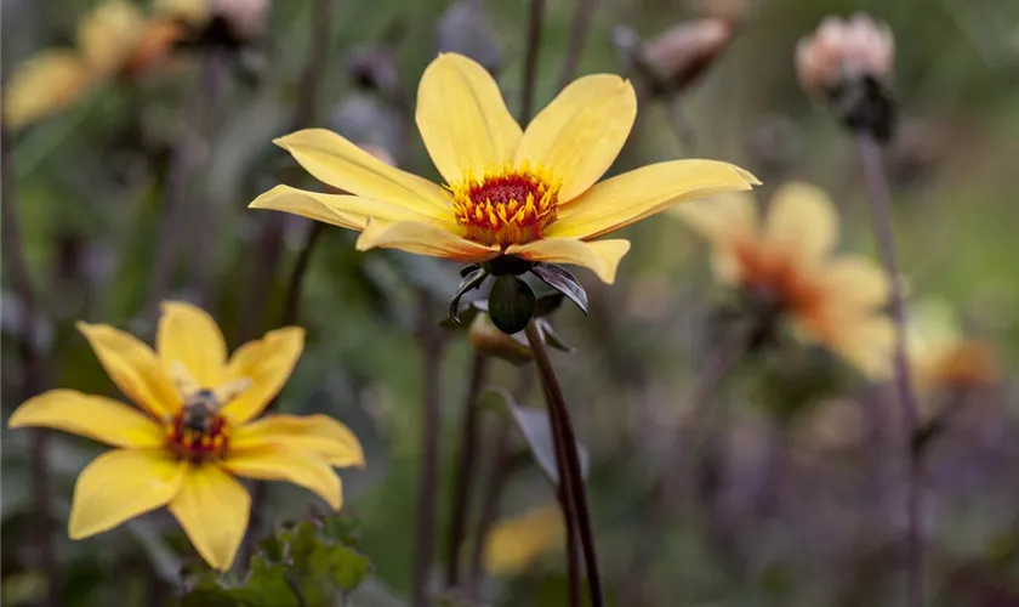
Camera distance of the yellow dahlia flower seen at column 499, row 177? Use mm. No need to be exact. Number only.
321
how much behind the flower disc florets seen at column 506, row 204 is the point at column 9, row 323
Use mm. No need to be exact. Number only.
113
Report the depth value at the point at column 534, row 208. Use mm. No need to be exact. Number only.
308
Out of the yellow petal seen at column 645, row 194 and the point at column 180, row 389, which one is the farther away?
point at column 180, row 389
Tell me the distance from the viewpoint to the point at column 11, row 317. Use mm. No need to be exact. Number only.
427
